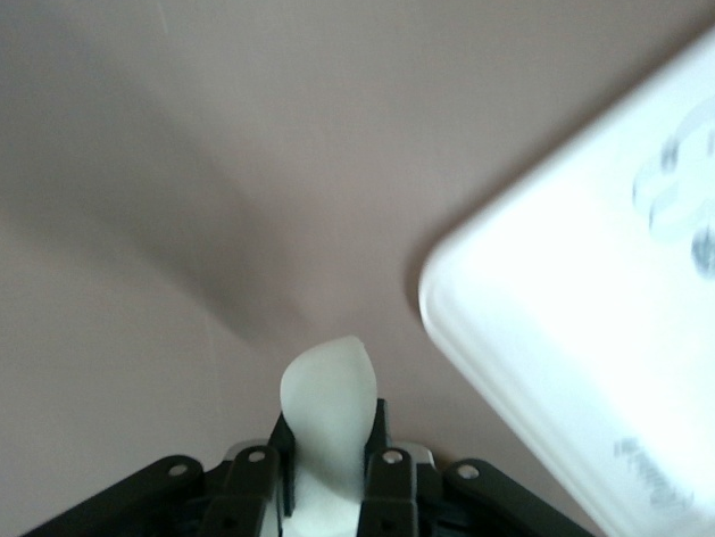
At what distance from the camera does the surface at (239, 467) appear? Roughly is fine. Don't use digits.
=> Eleven centimetres
Work out how far the surface at (663, 410) is from the bun located at (325, 413). Roughly is fine. Don't use digits.
=> Twenty-four centimetres
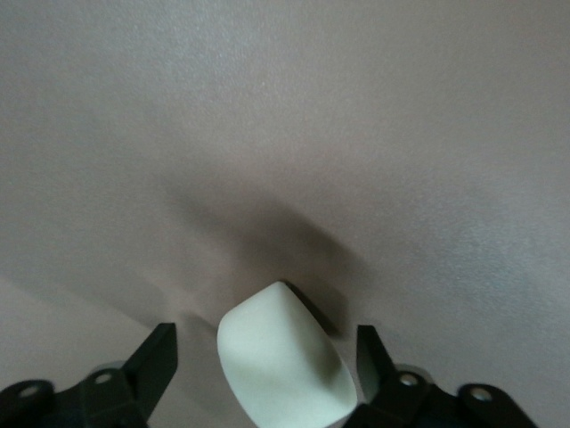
At what distance from the camera does the bun located at (285, 371) appear? Roughly is fine. Don't use digits.
=> Thirteen centimetres
Work out how far the surface at (56, 286) is from the surface at (265, 368). Roughly is fine. Don't use digits.
=> Eleven centimetres
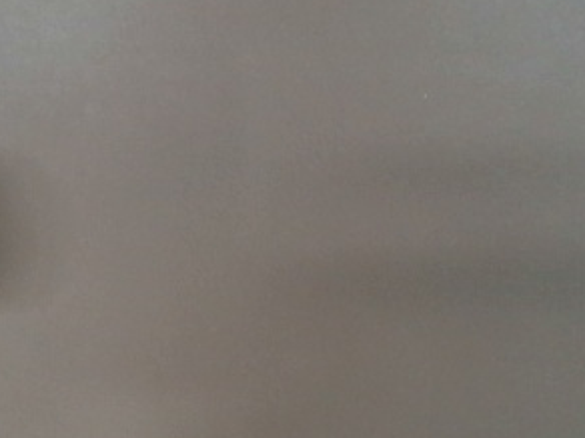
At what distance from the camera does the surface at (323, 61) appear? Roughly is fine. Don't use digits.
=> Sixty-one centimetres
Work out how far the surface at (455, 397) is from the surface at (323, 61). Roughly is fine. Don't use digits.
=> Thirty centimetres
